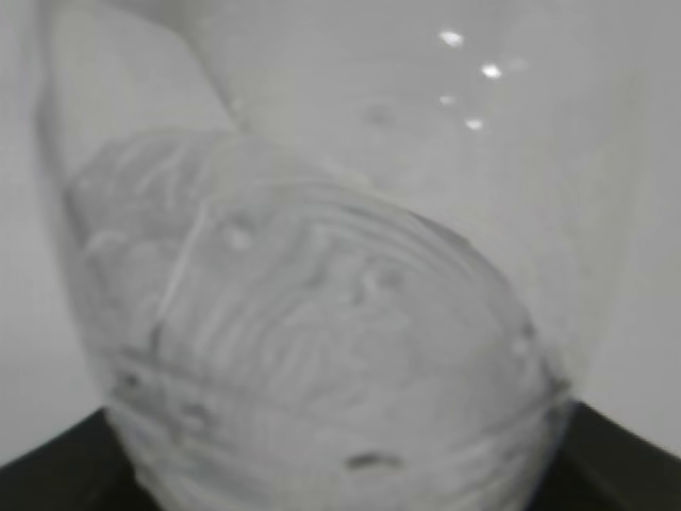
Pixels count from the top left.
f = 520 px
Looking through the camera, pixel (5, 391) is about 27.4 centimetres away.
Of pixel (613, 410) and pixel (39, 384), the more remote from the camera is pixel (613, 410).
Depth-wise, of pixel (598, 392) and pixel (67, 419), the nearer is pixel (67, 419).
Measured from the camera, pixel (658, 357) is 33.8 centimetres away.
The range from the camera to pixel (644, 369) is 33.9 centimetres.
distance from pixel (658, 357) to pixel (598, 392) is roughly 4.3 centimetres
